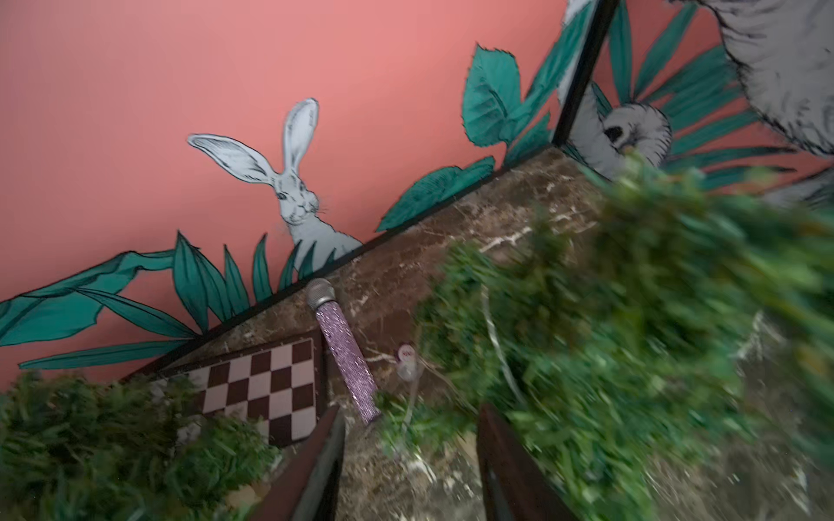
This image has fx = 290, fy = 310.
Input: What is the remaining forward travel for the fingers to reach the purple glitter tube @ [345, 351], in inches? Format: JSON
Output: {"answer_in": 11}
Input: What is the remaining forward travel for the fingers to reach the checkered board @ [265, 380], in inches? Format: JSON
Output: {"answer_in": 10}
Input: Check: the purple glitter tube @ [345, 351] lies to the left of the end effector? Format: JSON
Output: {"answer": true}
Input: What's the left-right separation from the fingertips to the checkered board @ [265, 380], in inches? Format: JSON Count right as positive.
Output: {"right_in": -8}
